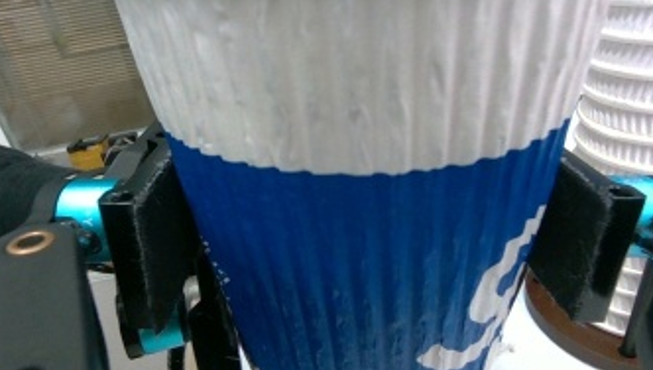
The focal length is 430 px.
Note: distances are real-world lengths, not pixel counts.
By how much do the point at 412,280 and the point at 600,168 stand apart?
0.625 ft

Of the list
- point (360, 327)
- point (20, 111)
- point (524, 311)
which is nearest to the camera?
point (360, 327)

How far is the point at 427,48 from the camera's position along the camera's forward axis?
0.048 metres

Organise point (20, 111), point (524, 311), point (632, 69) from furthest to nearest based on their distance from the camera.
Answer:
point (20, 111), point (524, 311), point (632, 69)

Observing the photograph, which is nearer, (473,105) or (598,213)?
(473,105)

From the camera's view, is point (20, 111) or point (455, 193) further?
point (20, 111)

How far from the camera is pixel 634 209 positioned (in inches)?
2.93

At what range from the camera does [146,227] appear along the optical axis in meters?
0.074

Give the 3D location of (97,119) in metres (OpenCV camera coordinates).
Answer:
(-1.235, -0.356, 2.251)

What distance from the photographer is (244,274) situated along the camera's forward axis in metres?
0.076

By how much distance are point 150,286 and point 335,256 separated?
0.122 feet

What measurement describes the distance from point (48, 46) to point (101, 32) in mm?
253

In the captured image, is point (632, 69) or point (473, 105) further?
point (632, 69)

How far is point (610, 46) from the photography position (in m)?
0.193

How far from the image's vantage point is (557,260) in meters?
0.086

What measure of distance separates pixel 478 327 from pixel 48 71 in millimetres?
2508

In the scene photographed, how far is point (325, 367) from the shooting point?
0.264ft

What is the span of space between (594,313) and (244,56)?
8.0 centimetres

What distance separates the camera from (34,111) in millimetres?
2108

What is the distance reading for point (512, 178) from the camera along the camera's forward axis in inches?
2.49

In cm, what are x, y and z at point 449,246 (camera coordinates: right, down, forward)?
(1.9, 0.9, 6.6)

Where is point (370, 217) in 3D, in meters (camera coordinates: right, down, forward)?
(0.006, 0.005, 0.061)
